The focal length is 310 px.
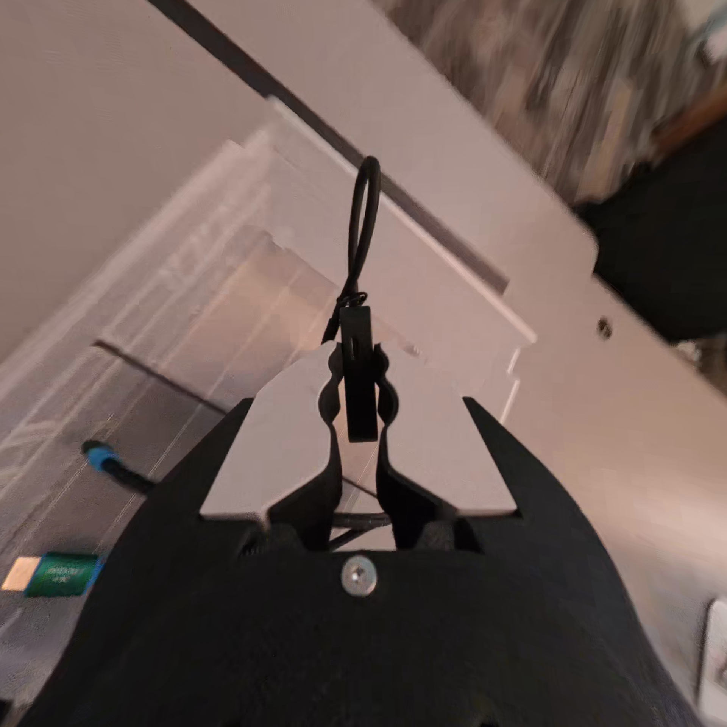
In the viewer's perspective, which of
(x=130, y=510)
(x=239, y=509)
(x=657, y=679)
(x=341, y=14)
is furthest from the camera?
(x=341, y=14)

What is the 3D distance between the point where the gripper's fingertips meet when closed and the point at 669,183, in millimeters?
601

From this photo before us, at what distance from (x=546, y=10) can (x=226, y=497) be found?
275.9 centimetres

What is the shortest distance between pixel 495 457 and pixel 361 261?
3.81 inches

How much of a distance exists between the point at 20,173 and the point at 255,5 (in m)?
0.236

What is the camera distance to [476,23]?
1447 millimetres

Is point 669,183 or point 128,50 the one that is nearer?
point 128,50

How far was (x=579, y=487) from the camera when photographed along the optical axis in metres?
0.403

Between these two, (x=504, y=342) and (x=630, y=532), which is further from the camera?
(x=630, y=532)

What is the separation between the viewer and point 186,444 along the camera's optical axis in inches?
8.33

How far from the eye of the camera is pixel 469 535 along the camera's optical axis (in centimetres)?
6.1

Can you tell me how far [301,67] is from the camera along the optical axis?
0.275 metres

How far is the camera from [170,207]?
13.2 cm

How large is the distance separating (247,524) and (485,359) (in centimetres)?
20.9

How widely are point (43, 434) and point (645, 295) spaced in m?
0.866

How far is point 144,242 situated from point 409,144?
11.50 inches

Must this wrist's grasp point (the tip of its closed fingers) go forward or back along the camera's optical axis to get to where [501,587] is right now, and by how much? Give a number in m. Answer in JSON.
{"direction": "back", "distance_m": 0.096}

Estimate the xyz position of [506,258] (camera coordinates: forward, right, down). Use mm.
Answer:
(355, 166, -122)

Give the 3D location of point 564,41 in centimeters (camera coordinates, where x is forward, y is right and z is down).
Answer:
(171.9, 113.2, -181.7)

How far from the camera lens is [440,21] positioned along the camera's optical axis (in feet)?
4.442

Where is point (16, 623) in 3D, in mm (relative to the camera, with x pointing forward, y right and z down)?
(149, -170, 127)

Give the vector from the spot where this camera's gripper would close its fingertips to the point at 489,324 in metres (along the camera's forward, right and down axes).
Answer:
(0.073, 0.091, -0.020)

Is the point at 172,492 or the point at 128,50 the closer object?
the point at 172,492

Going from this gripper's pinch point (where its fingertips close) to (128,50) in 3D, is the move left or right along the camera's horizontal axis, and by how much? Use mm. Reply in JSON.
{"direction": "left", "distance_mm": 170}

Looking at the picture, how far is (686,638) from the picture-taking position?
0.467 m

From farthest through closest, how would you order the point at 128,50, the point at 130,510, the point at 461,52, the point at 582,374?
the point at 461,52 > the point at 582,374 > the point at 128,50 > the point at 130,510

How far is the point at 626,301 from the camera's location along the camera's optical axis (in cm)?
63.4
